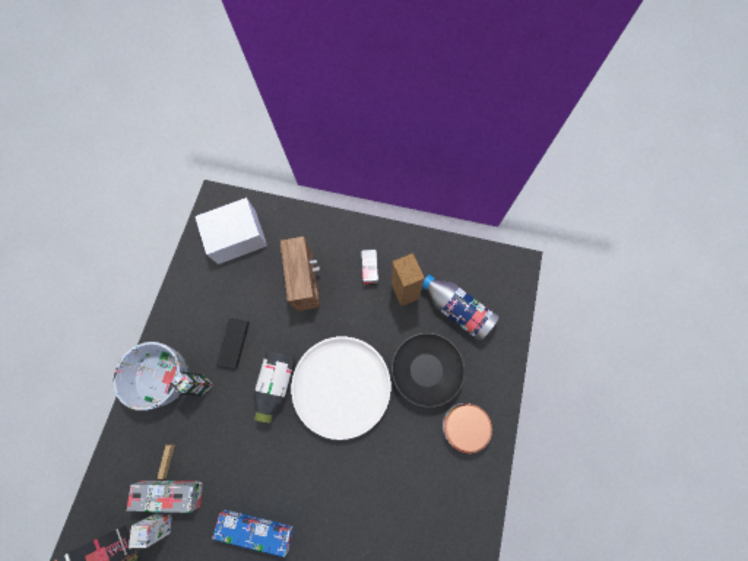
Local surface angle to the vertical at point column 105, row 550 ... 0°
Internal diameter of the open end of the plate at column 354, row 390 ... 181 mm
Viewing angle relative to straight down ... 16°
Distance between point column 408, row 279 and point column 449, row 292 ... 123 mm
